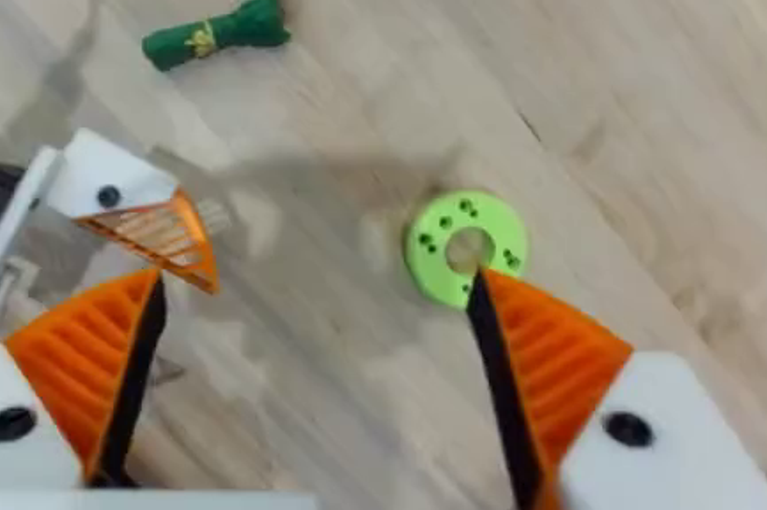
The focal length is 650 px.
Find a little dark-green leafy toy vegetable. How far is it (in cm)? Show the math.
Location: (216, 32)
Edges: (141, 48), (283, 16)
Apparent size = sqrt((283 - 141)^2 + (48 - 16)^2) = 146 px
Physical size ≈ 9.9 cm
Distance from the camera = focal length * physical size / apparent size = 650 * 9.9 / 146 = 44.1 cm
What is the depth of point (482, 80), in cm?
48.1
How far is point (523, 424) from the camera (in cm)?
13.3
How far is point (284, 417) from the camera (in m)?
0.51
